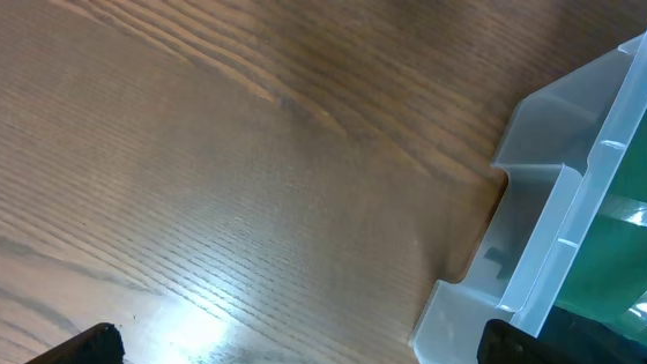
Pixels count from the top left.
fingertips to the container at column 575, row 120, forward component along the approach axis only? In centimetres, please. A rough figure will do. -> The container at column 575, row 120 is 17cm ahead.
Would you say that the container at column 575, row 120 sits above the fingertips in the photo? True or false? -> True.
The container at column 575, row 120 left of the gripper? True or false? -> false
